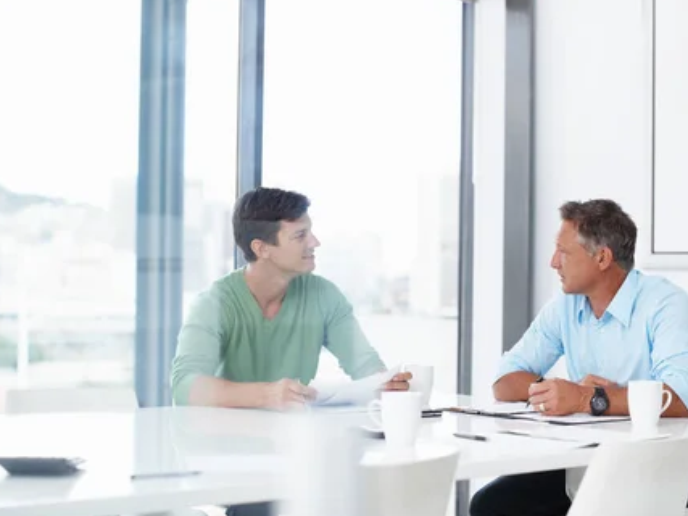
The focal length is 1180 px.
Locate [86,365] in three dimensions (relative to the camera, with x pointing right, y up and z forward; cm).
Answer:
(-73, -30, 336)

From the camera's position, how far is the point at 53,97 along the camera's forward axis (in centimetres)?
329

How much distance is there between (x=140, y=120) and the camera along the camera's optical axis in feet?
11.4

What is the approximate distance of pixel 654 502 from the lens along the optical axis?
1.74 meters

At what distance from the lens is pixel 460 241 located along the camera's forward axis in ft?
14.7

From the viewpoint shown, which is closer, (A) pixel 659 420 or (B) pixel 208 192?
(A) pixel 659 420

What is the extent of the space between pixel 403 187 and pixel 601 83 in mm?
783

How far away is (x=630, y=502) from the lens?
66.8 inches

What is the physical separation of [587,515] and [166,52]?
225 cm

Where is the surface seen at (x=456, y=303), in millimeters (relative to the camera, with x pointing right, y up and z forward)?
(426, -173, 4450)

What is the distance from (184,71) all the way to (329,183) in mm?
689

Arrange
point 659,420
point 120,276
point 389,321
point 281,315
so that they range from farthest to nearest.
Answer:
point 389,321 → point 120,276 → point 281,315 → point 659,420

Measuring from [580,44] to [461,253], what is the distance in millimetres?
893

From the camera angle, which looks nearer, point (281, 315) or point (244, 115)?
point (281, 315)

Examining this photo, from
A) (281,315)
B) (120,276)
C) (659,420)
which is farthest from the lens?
(120,276)

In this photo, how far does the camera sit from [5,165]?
324 cm

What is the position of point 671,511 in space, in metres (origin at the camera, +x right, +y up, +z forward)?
(0.50, -0.39, 1.78)

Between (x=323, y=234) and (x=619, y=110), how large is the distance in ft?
3.59

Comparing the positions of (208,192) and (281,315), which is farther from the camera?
(208,192)

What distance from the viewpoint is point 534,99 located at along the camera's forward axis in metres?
4.34

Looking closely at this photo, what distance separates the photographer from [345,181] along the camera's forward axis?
4039mm

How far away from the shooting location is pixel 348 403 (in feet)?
7.74

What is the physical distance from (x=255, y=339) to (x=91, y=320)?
0.76 meters
